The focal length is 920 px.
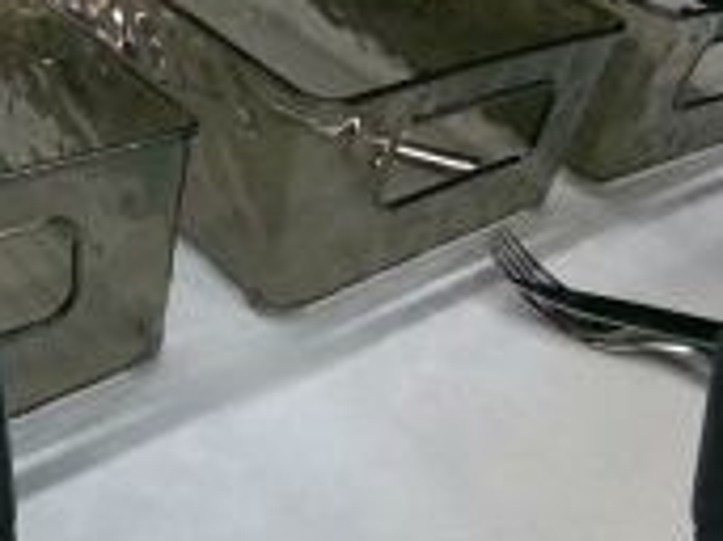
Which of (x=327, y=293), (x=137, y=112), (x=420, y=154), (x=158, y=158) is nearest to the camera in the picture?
(x=158, y=158)

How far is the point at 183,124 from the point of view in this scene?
0.722 ft

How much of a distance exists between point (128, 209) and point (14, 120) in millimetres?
95

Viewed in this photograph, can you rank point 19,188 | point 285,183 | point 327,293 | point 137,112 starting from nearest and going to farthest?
point 19,188 < point 137,112 < point 285,183 < point 327,293

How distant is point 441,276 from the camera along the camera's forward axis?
0.324 m

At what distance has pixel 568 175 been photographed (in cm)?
40.3

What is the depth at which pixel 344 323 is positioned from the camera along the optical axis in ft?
0.960

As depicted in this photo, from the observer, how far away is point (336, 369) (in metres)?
0.275

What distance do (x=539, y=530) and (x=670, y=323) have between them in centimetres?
10.3

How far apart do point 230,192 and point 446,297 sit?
85mm

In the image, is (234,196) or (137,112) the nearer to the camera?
(137,112)

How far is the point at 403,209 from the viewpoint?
299 mm

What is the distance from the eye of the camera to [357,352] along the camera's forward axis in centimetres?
28.3

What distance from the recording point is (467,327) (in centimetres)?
30.6

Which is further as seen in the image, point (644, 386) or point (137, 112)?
point (644, 386)

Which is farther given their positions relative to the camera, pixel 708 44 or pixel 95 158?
pixel 708 44

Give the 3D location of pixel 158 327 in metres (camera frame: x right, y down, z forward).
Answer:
(-0.057, 0.016, 0.252)

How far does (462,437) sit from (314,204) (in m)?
0.079

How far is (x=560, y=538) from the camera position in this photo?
24.3cm

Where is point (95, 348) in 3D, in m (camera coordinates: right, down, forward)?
(-0.070, 0.021, 0.236)

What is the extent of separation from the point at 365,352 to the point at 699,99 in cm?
21.6

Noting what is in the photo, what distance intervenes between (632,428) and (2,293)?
193mm

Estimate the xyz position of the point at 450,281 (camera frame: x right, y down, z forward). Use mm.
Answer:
(30, 4, 323)
